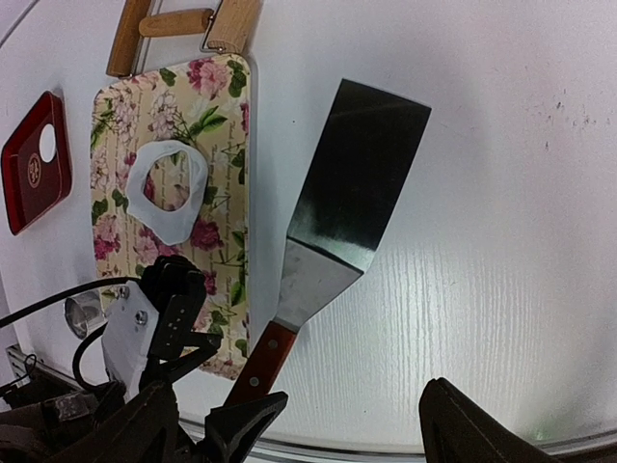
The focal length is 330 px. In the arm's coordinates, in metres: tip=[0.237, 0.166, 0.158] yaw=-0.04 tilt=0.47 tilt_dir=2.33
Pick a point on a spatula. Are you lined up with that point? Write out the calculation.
Spatula: at (373, 129)
Going straight down, the gripper lands at: (377, 271)
Error right in the picture ≈ -0.004 m
Error up in the picture ≈ 0.104 m
Picture right, in the arm's axes = (cos(yaw), sin(yaw)) = (cos(-0.04), sin(-0.04)) = (0.999, -0.040)
Picture up, in the arm's axes = (-sin(yaw), cos(yaw)) = (0.040, 0.999)
Move = error right × picture right + error up × picture up = -0.004 × (0.999, -0.040) + 0.104 × (0.040, 0.999) = (0.000, 0.104) m
Target = tip + move = (0.237, 0.166) + (0.000, 0.104) = (0.237, 0.270) m
Distance to move = √(0.000² + 0.104²) = 0.104 m
Lined up (within 0.02 m)? 0.104 ≥ 0.02, so no
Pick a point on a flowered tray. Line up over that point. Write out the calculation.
Flowered tray: at (194, 103)
Going straight down, the gripper lands at: (377, 271)
Error right in the picture ≈ -0.163 m
Error up in the picture ≈ 0.141 m
Picture right, in the arm's axes = (cos(yaw), sin(yaw)) = (cos(-0.04), sin(-0.04)) = (0.999, -0.040)
Picture up, in the arm's axes = (-sin(yaw), cos(yaw)) = (0.040, 0.999)
Move = error right × picture right + error up × picture up = -0.163 × (0.999, -0.040) + 0.141 × (0.040, 0.999) = (-0.157, 0.147) m
Target = tip + move = (0.237, 0.166) + (-0.157, 0.147) = (0.080, 0.313) m
Distance to move = √((-0.157)² + 0.147²) = 0.215 m
Lined up before moving (within 0.02 m)? 0.215 ≥ 0.02, so no
